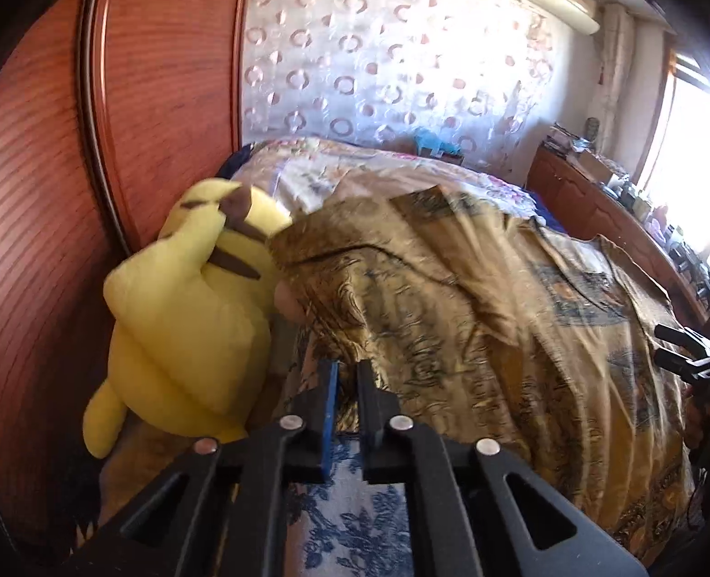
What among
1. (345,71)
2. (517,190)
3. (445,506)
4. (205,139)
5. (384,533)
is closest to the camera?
(445,506)

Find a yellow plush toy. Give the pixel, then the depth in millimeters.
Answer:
(184,321), 223 millimeters

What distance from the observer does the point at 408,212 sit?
0.755 feet

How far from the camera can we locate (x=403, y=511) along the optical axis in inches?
3.96

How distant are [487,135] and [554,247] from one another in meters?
1.870

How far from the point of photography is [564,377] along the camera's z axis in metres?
0.140

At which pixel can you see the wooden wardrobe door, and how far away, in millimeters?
[161,107], 423 millimeters

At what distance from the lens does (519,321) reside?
17.0 centimetres

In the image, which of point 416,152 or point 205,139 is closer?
point 205,139

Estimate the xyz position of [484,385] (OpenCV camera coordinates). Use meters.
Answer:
(0.078, 0.057, 0.148)

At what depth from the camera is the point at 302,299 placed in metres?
0.156

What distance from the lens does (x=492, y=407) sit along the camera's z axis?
0.140 m

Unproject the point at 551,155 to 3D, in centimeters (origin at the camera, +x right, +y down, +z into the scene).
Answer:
(148.6, -101.1, 154.6)

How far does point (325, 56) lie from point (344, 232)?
185.0cm

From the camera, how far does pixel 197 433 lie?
22.7 cm

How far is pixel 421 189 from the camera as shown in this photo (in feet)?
0.817

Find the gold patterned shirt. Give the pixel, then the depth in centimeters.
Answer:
(466, 321), 16.2 centimeters

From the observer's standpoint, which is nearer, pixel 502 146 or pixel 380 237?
pixel 380 237

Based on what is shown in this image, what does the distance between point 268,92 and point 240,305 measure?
6.019 feet

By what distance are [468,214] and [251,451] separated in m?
0.240
